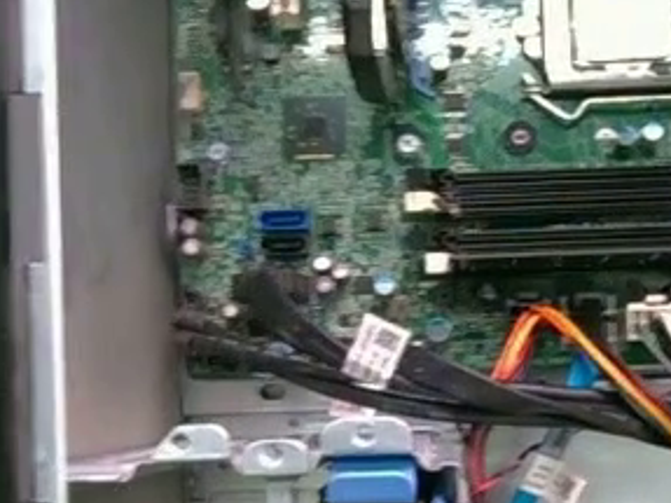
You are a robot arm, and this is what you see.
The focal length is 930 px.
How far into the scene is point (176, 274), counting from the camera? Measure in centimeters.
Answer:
32.8 centimeters
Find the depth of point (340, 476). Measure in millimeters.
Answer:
174 millimeters
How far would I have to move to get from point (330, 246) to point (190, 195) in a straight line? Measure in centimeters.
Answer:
5.1 centimeters
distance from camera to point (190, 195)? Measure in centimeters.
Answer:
33.0 centimeters
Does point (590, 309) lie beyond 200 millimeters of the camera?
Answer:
yes
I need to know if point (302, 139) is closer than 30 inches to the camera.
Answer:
yes
